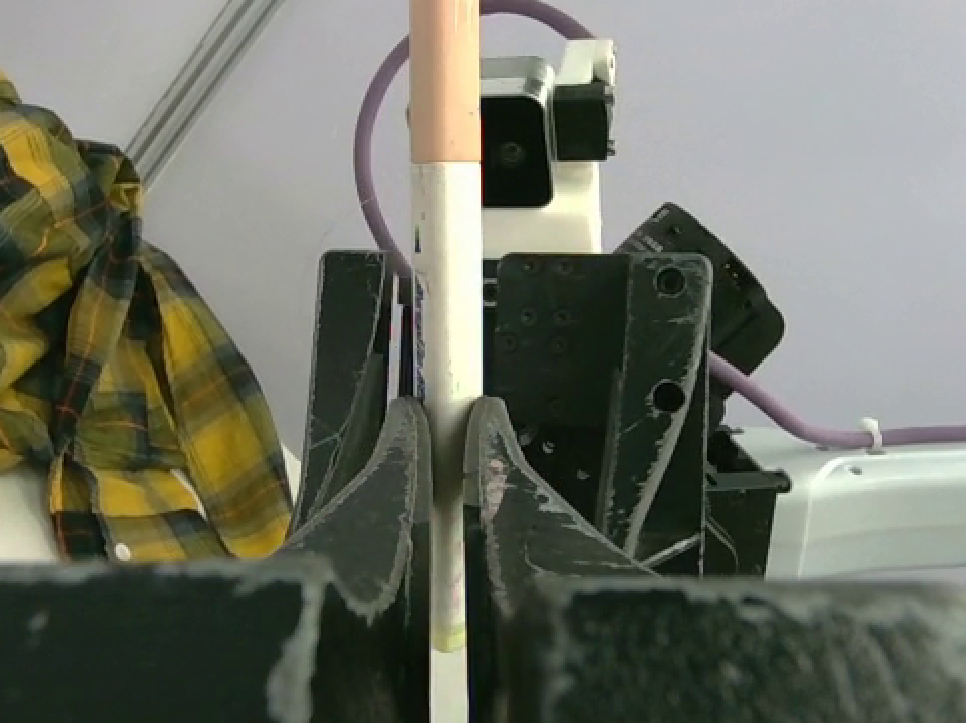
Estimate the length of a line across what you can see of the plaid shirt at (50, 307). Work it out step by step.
Real size ≈ 24.1 cm
Endpoints: (50, 113), (50, 503)
Size in the image = 503 − 113 = 390 px
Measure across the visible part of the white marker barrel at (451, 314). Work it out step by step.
Real size ≈ 1.3 cm
Endpoints: (413, 315), (481, 314)
Size in the image = √((481 − 413)² + (315 − 314)²) = 68 px
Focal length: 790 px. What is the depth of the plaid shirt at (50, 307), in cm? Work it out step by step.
Depth = focal length × real size / size in the image = 790 × 24.1 / 390 = 48.8 cm
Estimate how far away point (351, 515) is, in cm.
9.0
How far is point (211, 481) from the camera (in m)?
0.592
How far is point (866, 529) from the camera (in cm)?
32.6
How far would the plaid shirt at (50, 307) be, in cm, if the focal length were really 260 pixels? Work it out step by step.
Depth = focal length × real size / size in the image = 260 × 24.1 / 390 = 16.1 cm
